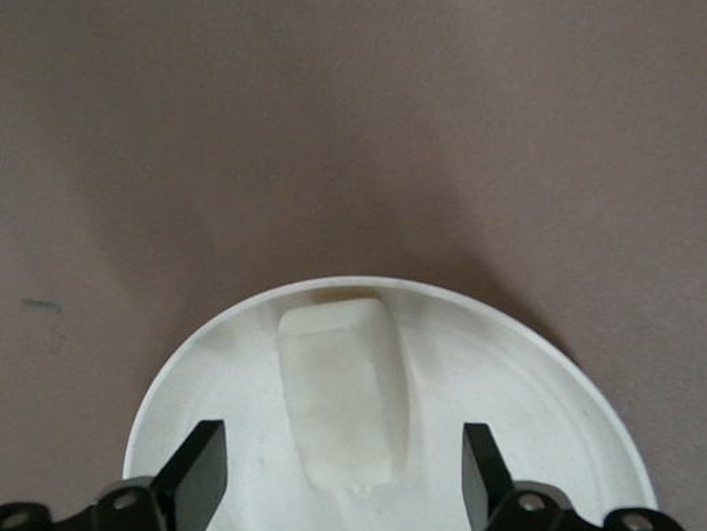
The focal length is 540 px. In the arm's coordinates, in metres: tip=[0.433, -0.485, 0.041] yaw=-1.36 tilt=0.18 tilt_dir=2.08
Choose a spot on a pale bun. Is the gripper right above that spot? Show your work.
Pale bun: pixel (343, 391)
Spot straight below the gripper: (350, 447)
Error right in the picture ≈ -0.002 m
Error up in the picture ≈ 0.020 m
Picture right, in the arm's axes = (cos(yaw), sin(yaw)) = (cos(-1.36), sin(-1.36)) = (0.209, -0.978)
Picture up, in the arm's axes = (-sin(yaw), cos(yaw)) = (0.978, 0.209)
Move = error right * picture right + error up * picture up = -0.002 * (0.209, -0.978) + 0.020 * (0.978, 0.209) = (0.019, 0.006) m
New position = tip + move = (0.433, -0.485) + (0.019, 0.006) = (0.452, -0.479) m
Distance to move = sqrt(0.019^2 + 0.006^2) = 0.01992 m
Lined up (within 0.02 m)? 0.01992 < 0.02, so yes
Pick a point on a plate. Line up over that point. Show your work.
Plate: pixel (524, 375)
Spot straight below the gripper: (350, 447)
Error right in the picture ≈ 0.057 m
Error up in the picture ≈ 0.017 m
Picture right, in the arm's axes = (cos(yaw), sin(yaw)) = (cos(-1.36), sin(-1.36)) = (0.209, -0.978)
Picture up, in the arm's axes = (-sin(yaw), cos(yaw)) = (0.978, 0.209)
Move = error right * picture right + error up * picture up = 0.057 * (0.209, -0.978) + 0.017 * (0.978, 0.209) = (0.029, -0.052) m
New position = tip + move = (0.433, -0.485) + (0.029, -0.052) = (0.462, -0.537) m
Distance to move = sqrt(0.029^2 + (-0.052)^2) = 0.060 m
Lined up before the move (within 0.02 m)? 0.060 >= 0.02, so no
